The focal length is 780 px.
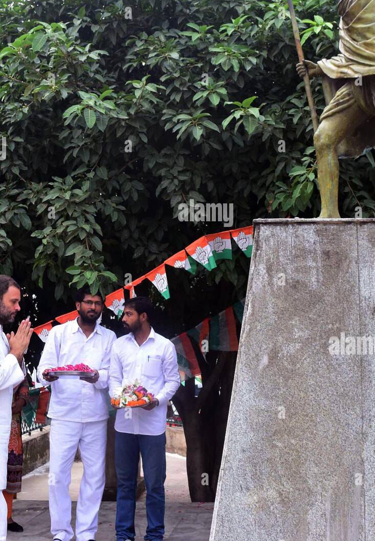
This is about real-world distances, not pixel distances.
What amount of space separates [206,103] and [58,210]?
194cm

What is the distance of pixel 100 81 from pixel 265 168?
204 cm

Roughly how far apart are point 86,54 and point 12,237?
2.14m

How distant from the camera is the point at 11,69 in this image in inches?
323

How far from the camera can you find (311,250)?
5749mm

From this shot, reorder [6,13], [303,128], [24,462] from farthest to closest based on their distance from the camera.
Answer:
[24,462]
[6,13]
[303,128]

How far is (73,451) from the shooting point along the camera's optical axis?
22.1 ft

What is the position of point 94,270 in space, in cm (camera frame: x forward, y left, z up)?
(758, 90, 0)

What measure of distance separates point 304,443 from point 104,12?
5.62 m

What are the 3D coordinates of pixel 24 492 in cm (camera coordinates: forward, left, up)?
(1112, 229, -310)

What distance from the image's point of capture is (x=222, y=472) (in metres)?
5.46

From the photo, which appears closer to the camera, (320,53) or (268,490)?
(268,490)

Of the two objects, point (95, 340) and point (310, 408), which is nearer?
point (310, 408)

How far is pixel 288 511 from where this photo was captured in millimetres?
5337

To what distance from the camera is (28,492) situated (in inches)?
436

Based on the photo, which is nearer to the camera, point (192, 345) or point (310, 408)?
point (310, 408)

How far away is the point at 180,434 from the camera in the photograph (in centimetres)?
1561

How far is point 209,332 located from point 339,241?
315 centimetres

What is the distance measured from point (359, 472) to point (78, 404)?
2.53 m

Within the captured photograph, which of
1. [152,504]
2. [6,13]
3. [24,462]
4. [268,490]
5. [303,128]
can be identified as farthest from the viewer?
[24,462]

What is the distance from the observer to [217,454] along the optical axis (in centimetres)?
1027

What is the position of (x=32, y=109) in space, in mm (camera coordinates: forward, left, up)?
(8389, 1676, 1739)

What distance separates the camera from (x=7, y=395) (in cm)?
551
